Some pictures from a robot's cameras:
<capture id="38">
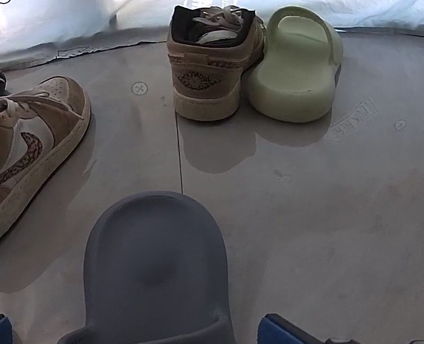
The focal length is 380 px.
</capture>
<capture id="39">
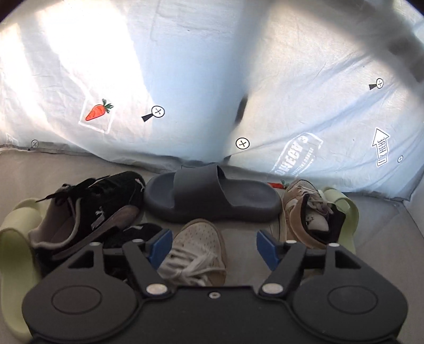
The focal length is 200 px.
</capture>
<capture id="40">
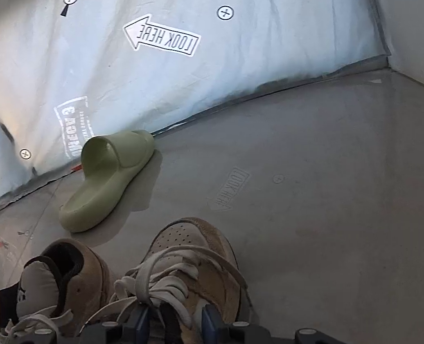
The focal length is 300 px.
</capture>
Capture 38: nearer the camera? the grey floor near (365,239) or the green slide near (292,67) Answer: The grey floor
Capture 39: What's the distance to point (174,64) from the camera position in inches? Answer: ~12.0 inches
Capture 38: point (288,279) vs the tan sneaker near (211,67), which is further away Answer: The tan sneaker near (211,67)
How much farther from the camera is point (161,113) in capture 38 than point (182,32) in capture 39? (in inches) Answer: 7.1 inches
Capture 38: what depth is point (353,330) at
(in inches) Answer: ~9.6 inches
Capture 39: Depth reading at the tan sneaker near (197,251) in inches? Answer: ~9.4 inches
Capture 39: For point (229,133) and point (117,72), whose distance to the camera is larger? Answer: Point (229,133)
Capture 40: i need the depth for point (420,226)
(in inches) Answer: ~9.5 inches
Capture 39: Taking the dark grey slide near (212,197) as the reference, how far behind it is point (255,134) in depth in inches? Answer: ~3.5 inches
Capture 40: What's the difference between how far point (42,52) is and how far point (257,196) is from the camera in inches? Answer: ~7.0 inches
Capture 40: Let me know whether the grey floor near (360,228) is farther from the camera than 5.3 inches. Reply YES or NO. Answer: YES
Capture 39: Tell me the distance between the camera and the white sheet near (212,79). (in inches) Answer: ~13.0 inches
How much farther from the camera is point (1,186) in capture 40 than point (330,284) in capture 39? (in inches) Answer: 24.9 inches
